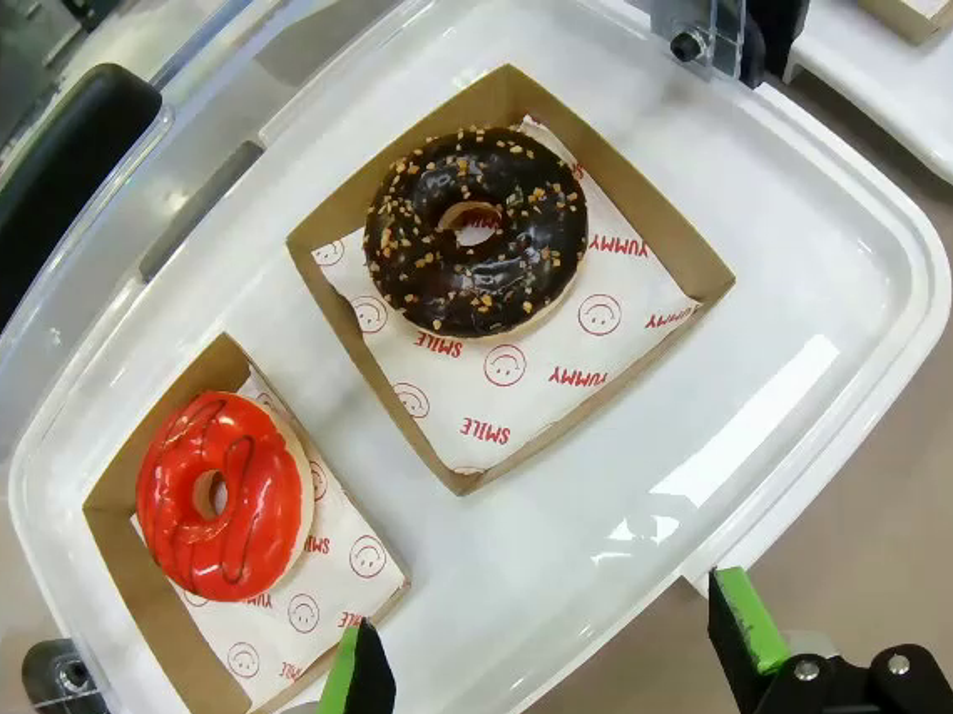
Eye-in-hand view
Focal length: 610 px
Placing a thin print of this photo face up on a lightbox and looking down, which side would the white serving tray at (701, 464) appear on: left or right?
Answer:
Right.
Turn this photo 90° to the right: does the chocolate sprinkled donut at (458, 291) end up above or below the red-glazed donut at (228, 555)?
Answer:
Below.
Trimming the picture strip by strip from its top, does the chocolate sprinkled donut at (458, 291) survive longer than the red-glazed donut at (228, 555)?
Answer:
No.
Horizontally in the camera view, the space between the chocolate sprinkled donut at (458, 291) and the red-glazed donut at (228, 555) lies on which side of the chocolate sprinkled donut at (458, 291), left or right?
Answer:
Left.
